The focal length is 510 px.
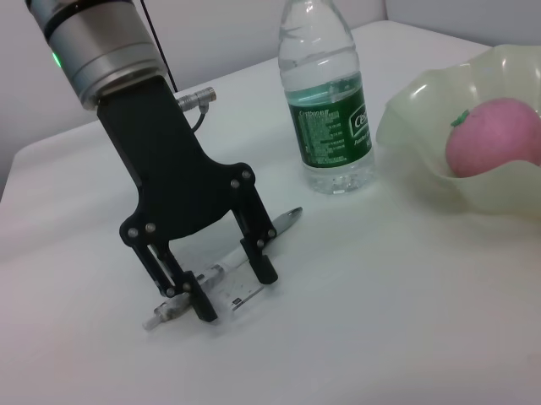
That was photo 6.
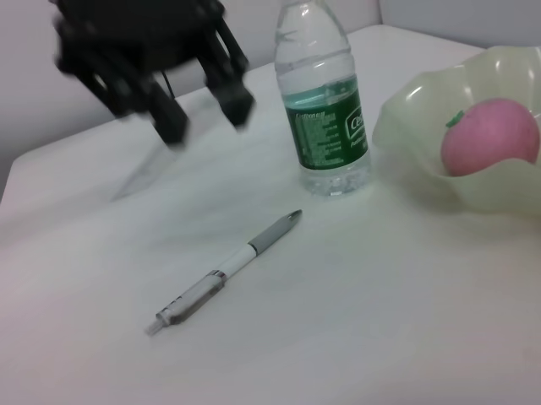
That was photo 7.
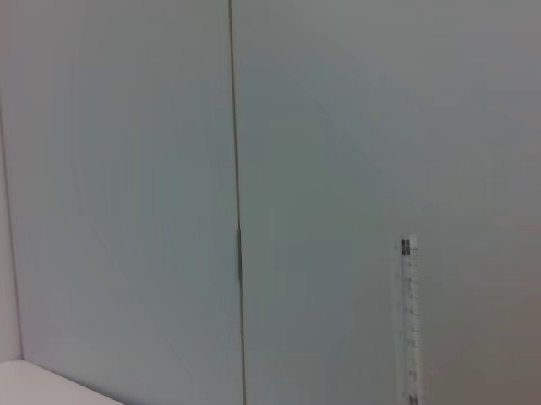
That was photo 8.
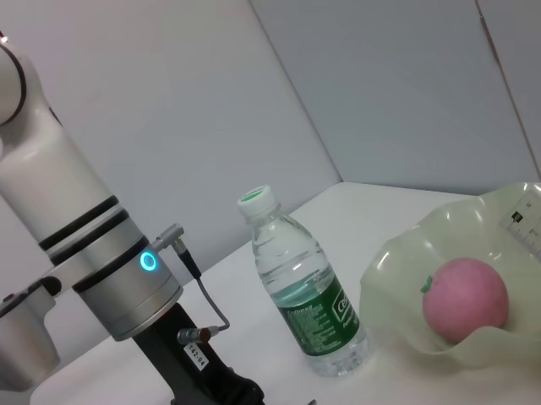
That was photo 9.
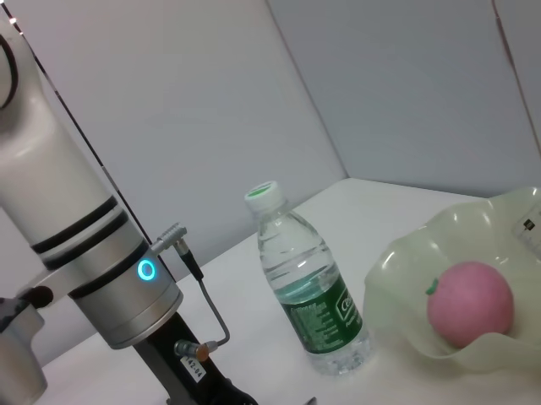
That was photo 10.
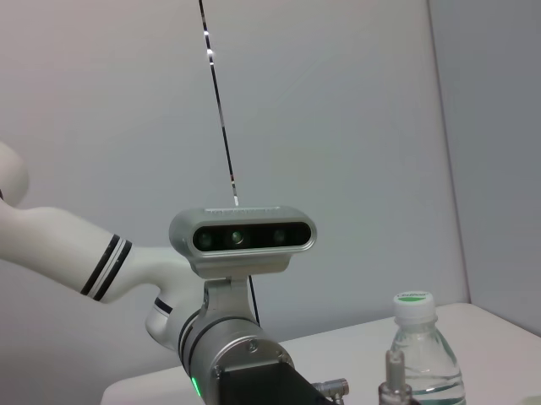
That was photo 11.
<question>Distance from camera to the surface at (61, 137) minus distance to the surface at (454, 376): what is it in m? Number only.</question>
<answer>0.363</answer>
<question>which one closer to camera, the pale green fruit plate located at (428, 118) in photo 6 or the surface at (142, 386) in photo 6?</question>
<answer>surface at (142, 386) in photo 6</answer>
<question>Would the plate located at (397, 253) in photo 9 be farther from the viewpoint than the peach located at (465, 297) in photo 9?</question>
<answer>Yes.</answer>
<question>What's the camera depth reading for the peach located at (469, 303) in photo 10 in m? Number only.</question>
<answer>0.386</answer>
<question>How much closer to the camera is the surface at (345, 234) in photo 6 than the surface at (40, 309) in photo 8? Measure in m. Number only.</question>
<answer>0.309</answer>
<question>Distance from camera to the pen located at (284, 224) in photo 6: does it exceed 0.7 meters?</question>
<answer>No.</answer>
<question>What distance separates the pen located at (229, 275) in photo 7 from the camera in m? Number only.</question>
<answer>0.369</answer>
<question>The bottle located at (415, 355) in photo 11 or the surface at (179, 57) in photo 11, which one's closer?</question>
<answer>bottle located at (415, 355) in photo 11</answer>
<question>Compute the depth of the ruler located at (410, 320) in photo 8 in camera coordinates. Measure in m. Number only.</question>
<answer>0.379</answer>
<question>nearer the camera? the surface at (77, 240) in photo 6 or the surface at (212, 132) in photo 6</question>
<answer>surface at (77, 240) in photo 6</answer>
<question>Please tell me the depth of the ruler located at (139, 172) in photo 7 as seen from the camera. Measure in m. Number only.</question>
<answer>0.581</answer>
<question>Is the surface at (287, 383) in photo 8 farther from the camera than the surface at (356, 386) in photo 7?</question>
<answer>Yes.</answer>
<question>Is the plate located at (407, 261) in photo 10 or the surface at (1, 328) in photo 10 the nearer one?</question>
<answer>surface at (1, 328) in photo 10</answer>
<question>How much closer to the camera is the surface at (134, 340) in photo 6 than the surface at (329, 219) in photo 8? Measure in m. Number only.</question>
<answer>0.076</answer>
